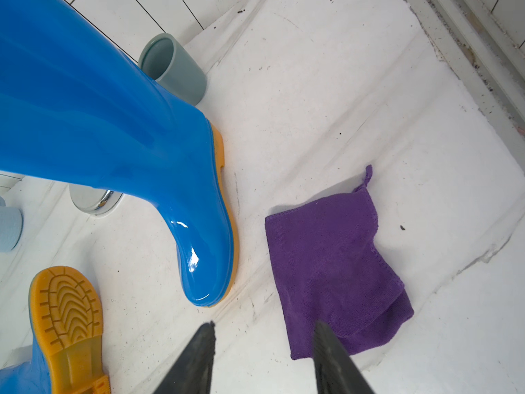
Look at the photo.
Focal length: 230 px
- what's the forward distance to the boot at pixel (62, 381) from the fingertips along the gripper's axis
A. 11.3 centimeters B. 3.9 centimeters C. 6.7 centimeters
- A.
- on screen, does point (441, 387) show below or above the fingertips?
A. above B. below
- B.
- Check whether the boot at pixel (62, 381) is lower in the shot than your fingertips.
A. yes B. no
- A.
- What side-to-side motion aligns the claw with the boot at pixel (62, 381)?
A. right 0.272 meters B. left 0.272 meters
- B.
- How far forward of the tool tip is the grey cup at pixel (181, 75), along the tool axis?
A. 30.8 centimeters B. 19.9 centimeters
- A.
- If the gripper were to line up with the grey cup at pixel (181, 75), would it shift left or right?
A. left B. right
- A.
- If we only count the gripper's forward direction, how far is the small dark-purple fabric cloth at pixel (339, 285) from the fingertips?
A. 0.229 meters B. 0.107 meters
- B.
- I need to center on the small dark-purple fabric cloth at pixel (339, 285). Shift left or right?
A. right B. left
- A.
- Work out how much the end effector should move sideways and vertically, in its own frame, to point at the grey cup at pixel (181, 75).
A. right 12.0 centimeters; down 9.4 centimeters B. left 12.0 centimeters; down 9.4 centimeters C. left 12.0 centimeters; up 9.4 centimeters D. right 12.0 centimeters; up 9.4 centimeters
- C.
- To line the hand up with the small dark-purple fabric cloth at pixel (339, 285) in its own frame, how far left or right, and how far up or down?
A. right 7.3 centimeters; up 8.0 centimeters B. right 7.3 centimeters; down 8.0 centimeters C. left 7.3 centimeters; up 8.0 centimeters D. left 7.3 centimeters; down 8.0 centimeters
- B.
